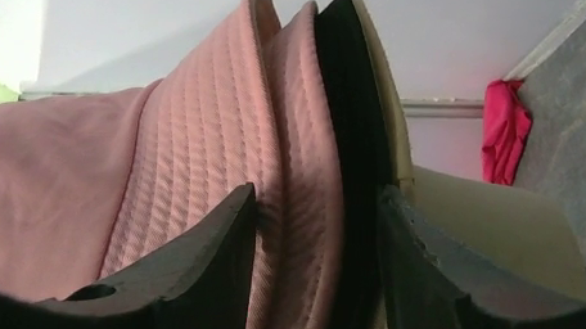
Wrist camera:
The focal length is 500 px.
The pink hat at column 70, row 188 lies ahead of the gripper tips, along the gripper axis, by 2.0 cm.
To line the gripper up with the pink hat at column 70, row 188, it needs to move 8.9 cm left.
